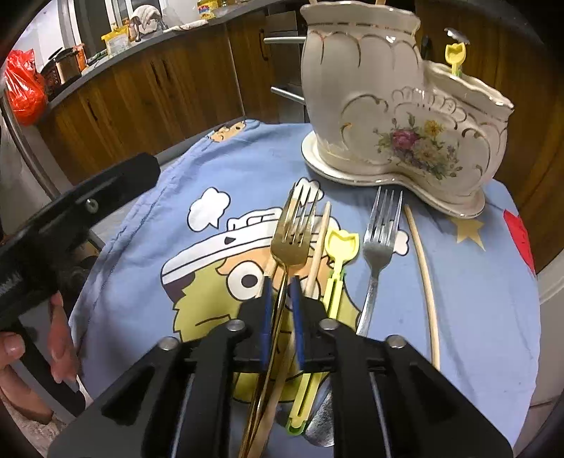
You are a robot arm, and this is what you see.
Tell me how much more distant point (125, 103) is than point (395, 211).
62.2 cm
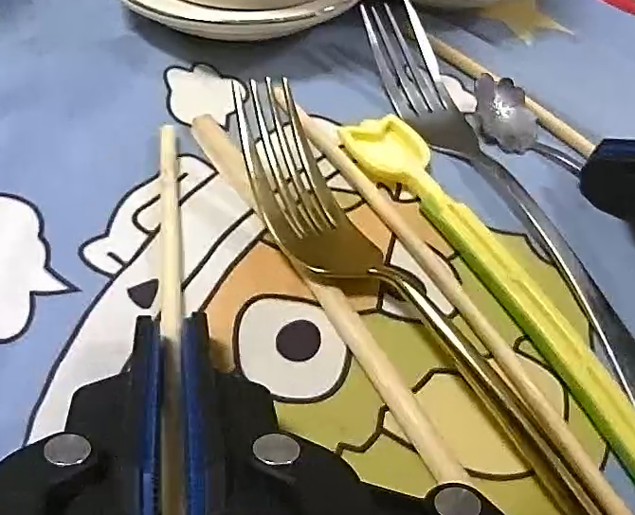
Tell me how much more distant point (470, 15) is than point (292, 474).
16.1 cm
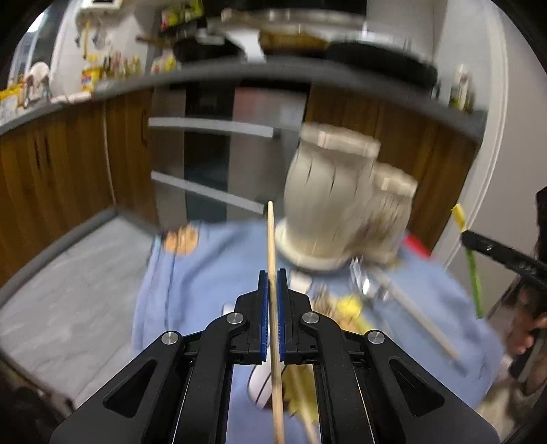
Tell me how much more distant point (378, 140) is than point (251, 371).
27.8 cm
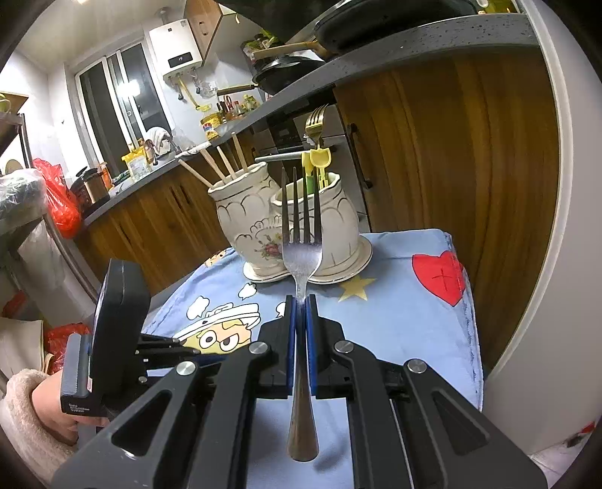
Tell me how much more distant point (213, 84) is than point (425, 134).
120.0 cm
